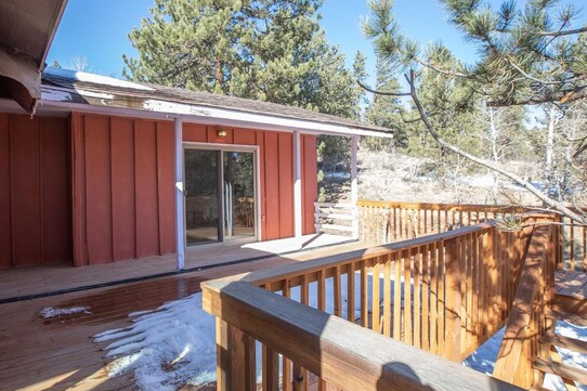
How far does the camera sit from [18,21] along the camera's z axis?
9.66 ft

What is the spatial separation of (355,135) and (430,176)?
39.9 ft

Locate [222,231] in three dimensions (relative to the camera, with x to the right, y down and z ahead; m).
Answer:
(-1.35, 0.68, 7.19)

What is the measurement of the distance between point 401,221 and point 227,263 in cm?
336

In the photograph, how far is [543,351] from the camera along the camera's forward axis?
138 inches

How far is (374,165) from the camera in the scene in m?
22.3

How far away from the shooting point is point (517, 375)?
3.06m

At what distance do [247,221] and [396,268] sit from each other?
18.5 feet

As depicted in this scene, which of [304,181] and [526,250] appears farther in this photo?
[304,181]

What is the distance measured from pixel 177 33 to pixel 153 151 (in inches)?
273

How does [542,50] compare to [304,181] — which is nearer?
[542,50]

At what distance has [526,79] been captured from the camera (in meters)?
3.07

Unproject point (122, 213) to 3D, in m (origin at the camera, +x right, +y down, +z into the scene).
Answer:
(-2.74, 0.30, 6.10)

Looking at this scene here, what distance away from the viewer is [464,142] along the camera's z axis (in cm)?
1465

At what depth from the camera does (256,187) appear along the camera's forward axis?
7.68 metres

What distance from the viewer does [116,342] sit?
289cm

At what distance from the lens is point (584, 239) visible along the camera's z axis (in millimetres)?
3754

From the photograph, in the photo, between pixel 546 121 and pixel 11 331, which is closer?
pixel 11 331

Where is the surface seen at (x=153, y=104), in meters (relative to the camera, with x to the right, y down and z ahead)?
(-1.64, -1.06, 4.49)

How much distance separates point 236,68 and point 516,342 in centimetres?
1145

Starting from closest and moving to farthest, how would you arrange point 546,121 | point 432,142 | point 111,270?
point 111,270 < point 546,121 < point 432,142

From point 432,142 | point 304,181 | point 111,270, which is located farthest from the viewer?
point 432,142

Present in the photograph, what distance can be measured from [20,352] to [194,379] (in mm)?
1426
